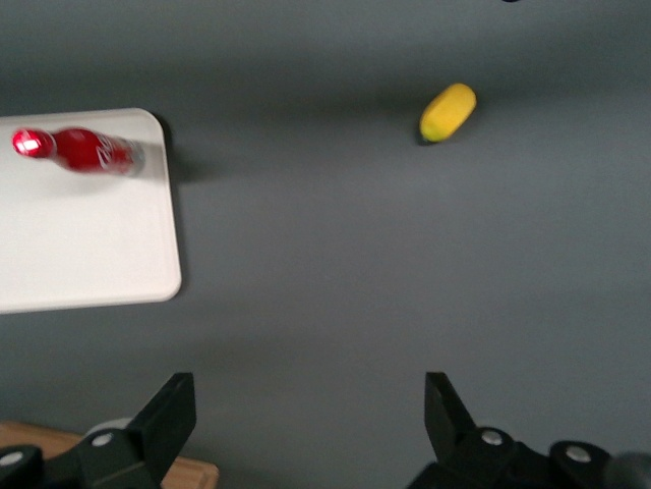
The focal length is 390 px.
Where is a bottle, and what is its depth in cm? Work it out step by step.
Pixel: (86, 149)
Edge pixels: (72, 170), (82, 128)
Apparent span = sqrt((82 - 72)**2 + (170 - 128)**2) = 43 px
Real span ~ 4.6 cm
Depth = focal length * real span / apparent span = 390 * 4.6 / 43 = 41.7 cm
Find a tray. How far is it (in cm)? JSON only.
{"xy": [82, 245], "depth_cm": 56.0}
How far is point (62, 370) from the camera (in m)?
0.584
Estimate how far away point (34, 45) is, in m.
0.523
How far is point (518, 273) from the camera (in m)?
0.582
